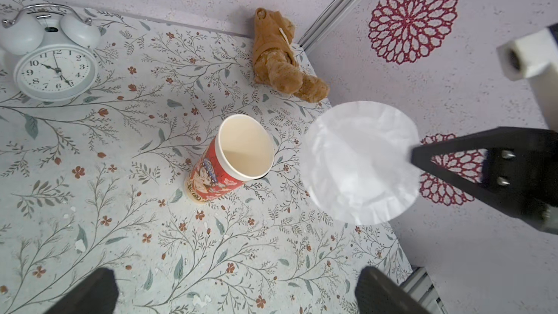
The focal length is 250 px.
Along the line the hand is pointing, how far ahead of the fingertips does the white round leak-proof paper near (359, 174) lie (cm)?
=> Something like 13.5 centimeters.
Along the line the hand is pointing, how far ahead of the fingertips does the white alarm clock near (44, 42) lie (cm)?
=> Something like 26.7 centimeters.
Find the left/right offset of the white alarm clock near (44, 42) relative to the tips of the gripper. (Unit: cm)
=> I'd say 24.3 centimeters left.
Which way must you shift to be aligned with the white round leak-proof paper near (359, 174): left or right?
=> Right, I think.
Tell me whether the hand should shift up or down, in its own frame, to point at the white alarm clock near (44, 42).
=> The gripper should go up.
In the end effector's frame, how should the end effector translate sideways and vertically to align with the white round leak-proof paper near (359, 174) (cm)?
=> Move 11.1 centimeters right and 5.0 centimeters down.
